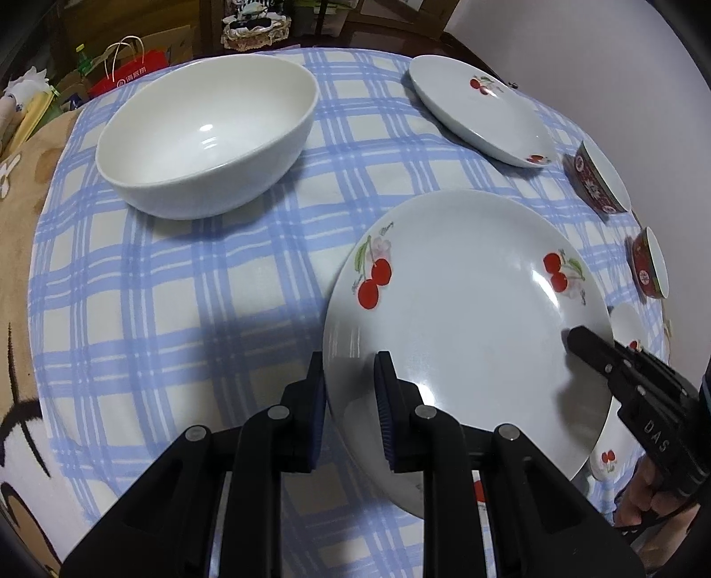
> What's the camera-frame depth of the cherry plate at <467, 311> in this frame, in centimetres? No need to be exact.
15
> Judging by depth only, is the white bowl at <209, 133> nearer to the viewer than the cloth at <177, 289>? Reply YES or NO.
NO
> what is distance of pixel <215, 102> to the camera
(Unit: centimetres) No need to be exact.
15
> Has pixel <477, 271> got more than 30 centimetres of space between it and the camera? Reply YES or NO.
NO
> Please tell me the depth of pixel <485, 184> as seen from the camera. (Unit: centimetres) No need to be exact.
19
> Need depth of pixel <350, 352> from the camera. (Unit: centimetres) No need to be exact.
12
